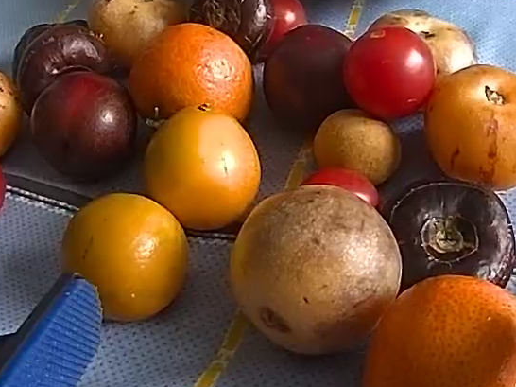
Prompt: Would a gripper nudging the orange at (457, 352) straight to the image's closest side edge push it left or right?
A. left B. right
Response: B. right

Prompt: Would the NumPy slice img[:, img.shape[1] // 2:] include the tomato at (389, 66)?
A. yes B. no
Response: A. yes

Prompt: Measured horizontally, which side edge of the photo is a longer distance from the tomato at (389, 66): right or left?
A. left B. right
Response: A. left

